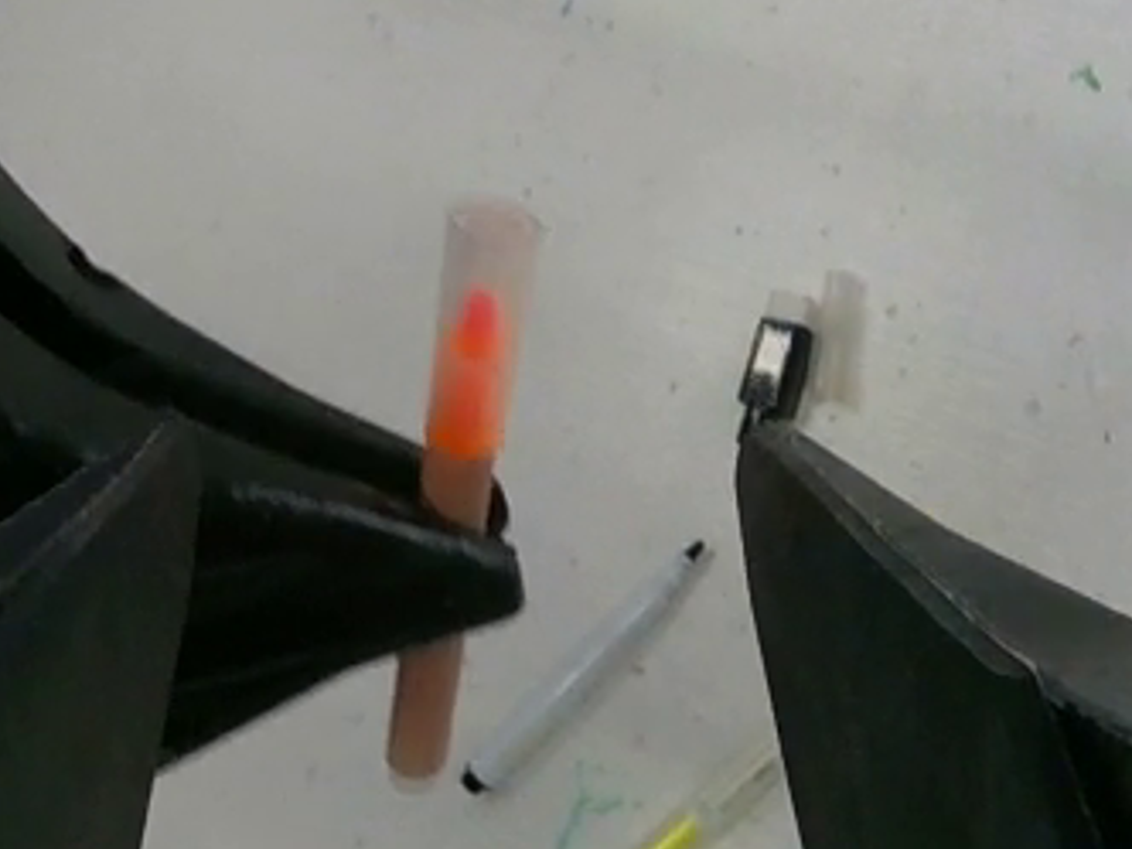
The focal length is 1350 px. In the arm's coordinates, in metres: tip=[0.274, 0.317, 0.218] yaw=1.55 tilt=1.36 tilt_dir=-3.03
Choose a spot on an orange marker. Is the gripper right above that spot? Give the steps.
Orange marker: at (485, 349)
Spot straight below the gripper: (916, 646)
Offset right in the picture: about -0.016 m
Offset up in the picture: about 0.020 m
Picture right, in the arm's axes = (cos(yaw), sin(yaw)) = (cos(1.55), sin(1.55)) = (0.021, 1.000)
Picture up, in the arm's axes = (-sin(yaw), cos(yaw)) = (-1.000, 0.021)
Move = offset right * picture right + offset up * picture up = -0.016 * (0.021, 1.000) + 0.020 * (-1.000, 0.021) = (-0.020, -0.016) m
Goal = tip + move = (0.274, 0.317) + (-0.020, -0.016) = (0.254, 0.301) m
Length of the move = sqrt((-0.020)^2 + (-0.016)^2) = 0.026 m
Lined up (within 0.02 m)? 0.026 >= 0.02, so no
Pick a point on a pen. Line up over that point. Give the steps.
Pen: at (605, 649)
Spot straight below the gripper: (916, 646)
Offset right in the picture: about -0.077 m
Offset up in the picture: about 0.004 m
Picture right, in the arm's axes = (cos(yaw), sin(yaw)) = (cos(1.55), sin(1.55)) = (0.021, 1.000)
Picture up, in the arm's axes = (-sin(yaw), cos(yaw)) = (-1.000, 0.021)
Move = offset right * picture right + offset up * picture up = -0.077 * (0.021, 1.000) + 0.004 * (-1.000, 0.021) = (-0.006, -0.077) m
Goal = tip + move = (0.274, 0.317) + (-0.006, -0.077) = (0.268, 0.240) m
Length of the move = sqrt((-0.006)^2 + (-0.077)^2) = 0.077 m
Already lined up (within 0.02 m)? 0.077 >= 0.02, so no
